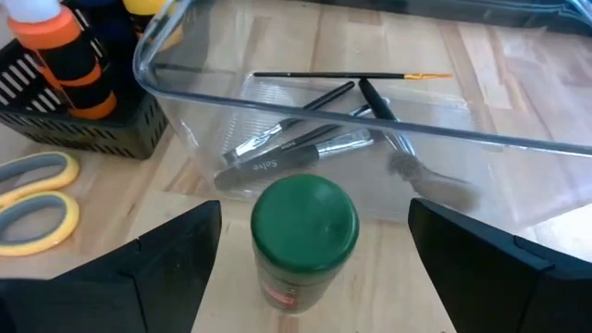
Were the orange-capped bottle at x=43, y=24 exchanged with an item placed at the very middle of the picture, in which direction, left or right, would the orange-capped bottle at x=43, y=24 be carried? right
To get the orange-capped bottle at x=43, y=24 farther from the gripper, should someone slide it right or left in the camera image? left
